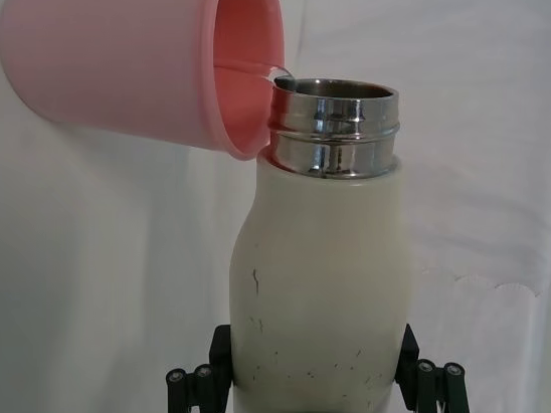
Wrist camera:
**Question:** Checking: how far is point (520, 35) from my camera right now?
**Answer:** 15.6 in

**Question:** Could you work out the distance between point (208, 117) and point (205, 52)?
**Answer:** 0.7 in

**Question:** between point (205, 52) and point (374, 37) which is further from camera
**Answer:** point (374, 37)

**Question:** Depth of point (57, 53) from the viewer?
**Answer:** 5.0 in

